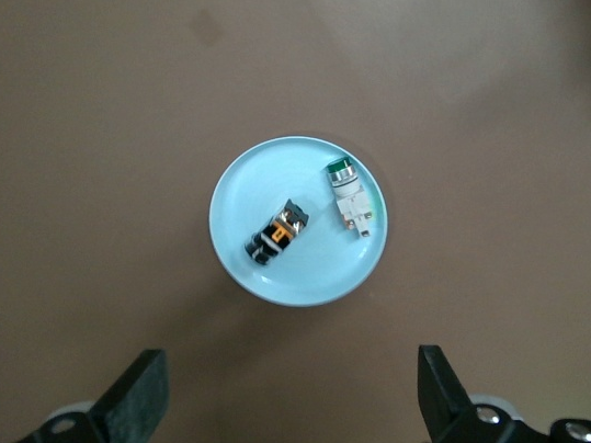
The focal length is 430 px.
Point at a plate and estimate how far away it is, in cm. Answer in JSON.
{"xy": [327, 261], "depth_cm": 46.8}
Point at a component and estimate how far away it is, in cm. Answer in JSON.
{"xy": [269, 242], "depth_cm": 42.8}
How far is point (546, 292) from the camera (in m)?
0.474
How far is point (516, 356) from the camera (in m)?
0.495
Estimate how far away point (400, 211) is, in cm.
45.5
